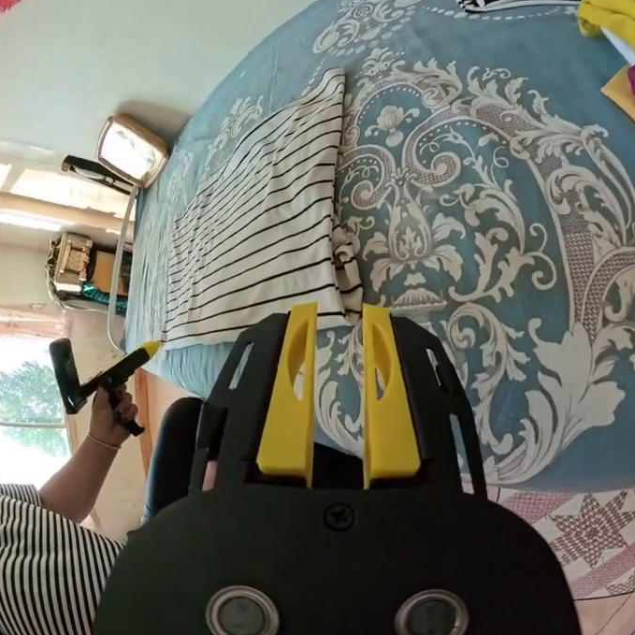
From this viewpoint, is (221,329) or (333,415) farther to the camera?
(221,329)

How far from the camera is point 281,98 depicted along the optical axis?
1.434 feet

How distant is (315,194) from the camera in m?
0.297

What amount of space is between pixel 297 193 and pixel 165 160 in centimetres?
124.2

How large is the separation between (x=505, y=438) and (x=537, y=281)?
118mm

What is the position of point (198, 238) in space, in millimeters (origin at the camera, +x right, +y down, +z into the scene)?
(-280, -181, 566)

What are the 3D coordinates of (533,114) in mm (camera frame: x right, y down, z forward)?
(193, -188, 141)

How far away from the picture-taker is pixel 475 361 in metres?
0.174

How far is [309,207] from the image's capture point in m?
0.306

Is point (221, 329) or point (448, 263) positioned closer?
point (448, 263)

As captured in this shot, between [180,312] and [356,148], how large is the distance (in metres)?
0.529

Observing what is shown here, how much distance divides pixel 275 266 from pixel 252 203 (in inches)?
5.83

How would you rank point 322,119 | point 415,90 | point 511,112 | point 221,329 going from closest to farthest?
point 511,112 < point 415,90 < point 322,119 < point 221,329

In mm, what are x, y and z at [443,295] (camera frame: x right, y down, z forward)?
(104, -18, 199)

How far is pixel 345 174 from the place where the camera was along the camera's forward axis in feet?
0.953

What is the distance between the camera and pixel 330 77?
31.7 cm

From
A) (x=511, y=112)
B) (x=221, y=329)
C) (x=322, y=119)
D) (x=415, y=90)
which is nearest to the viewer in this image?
(x=511, y=112)

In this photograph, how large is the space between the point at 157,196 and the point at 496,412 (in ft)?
4.837

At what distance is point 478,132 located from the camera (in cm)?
17.9

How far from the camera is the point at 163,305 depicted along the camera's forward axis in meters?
0.753

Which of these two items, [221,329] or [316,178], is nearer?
[316,178]

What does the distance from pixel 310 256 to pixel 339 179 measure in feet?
0.347

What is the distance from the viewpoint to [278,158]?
361mm
